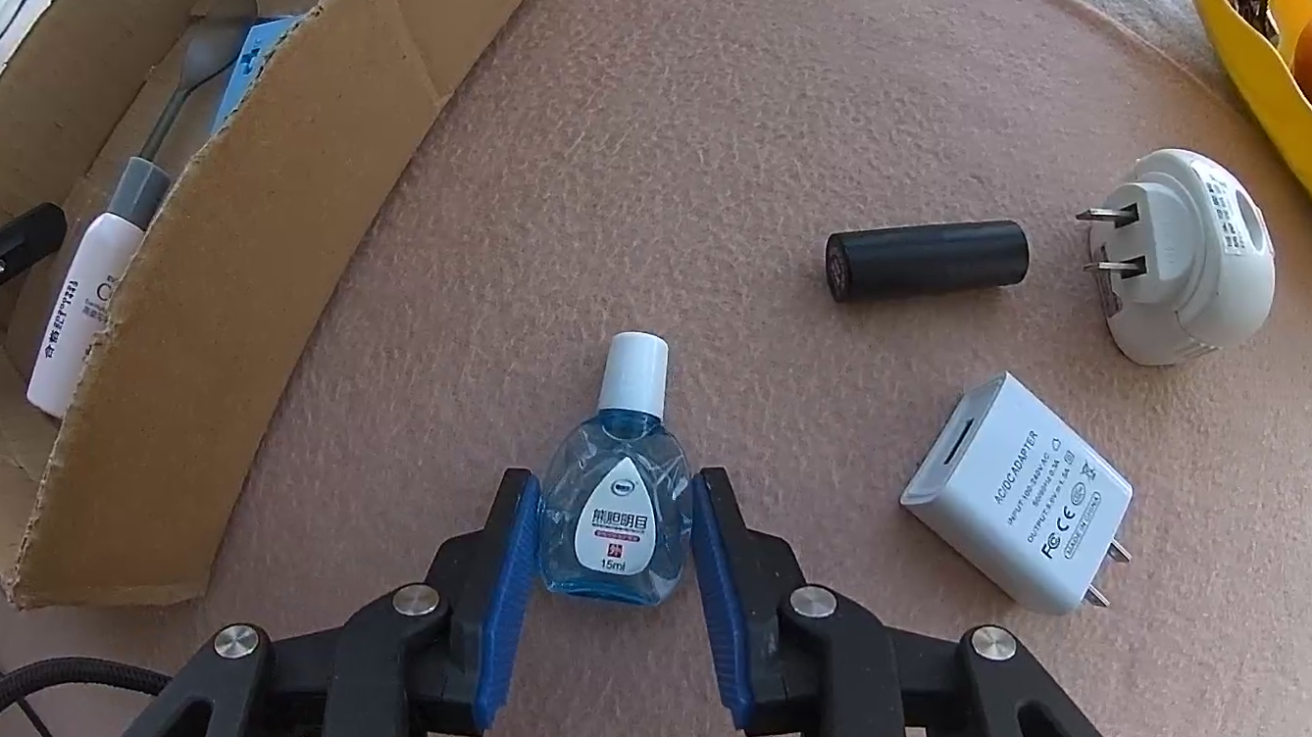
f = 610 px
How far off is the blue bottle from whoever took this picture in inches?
about 4.3in
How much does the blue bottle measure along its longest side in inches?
about 2.1in
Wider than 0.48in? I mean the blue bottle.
yes
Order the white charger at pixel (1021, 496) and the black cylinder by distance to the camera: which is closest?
the white charger
